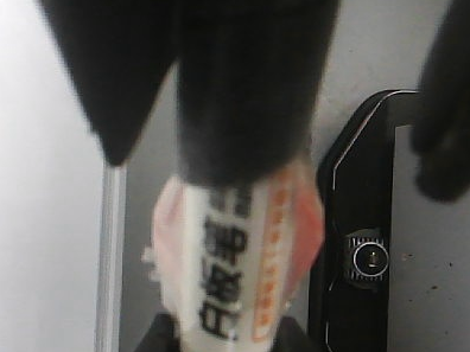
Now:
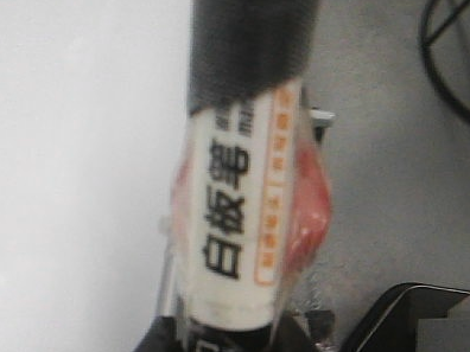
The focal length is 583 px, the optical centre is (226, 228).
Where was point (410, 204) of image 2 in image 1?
[385, 1]
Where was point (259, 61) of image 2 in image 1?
moved
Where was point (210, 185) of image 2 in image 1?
moved
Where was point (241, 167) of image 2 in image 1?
moved
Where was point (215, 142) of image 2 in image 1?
moved
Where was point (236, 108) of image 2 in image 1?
moved
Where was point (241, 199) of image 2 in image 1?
moved
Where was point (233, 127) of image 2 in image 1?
moved
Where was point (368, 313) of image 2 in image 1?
[345, 127]
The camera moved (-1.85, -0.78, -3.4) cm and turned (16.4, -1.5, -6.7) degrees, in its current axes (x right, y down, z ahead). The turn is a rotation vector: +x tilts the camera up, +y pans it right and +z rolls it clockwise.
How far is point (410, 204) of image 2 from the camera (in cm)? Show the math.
In image 1: (385, 1)
Lens distortion: small
Corrected for the turn = (385, 1) rotated by (-16.4, 1.5, 6.7) degrees = (406, 196)
Disparity in y = 196 − 204 = -8 px, too small to triangulate
Depth by eye ≈ 100.7 cm
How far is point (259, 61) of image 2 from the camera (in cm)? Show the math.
In image 1: it moved, so can't triangulate
Depth by eye ≈ 8.2 cm
